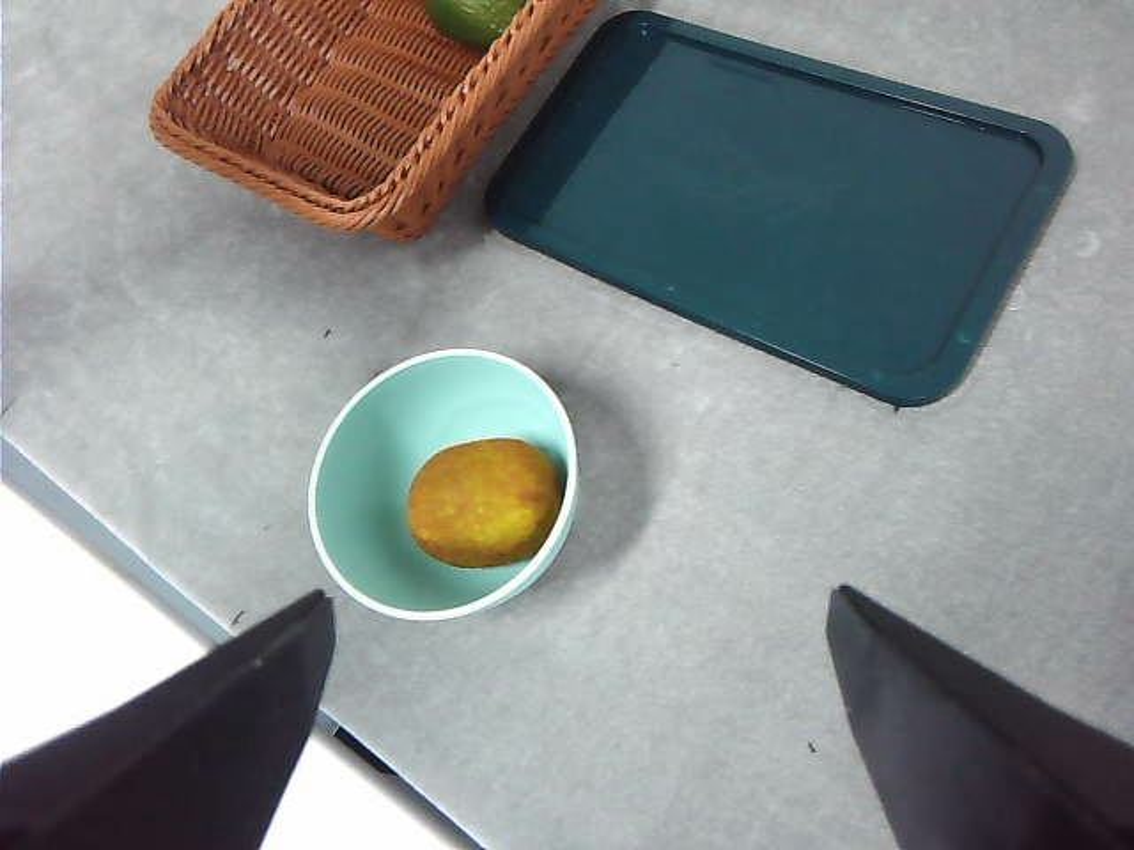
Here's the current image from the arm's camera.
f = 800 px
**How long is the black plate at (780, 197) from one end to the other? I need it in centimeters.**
It comes to about 27.2cm.

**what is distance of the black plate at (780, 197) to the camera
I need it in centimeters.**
Depth: 41.2cm.

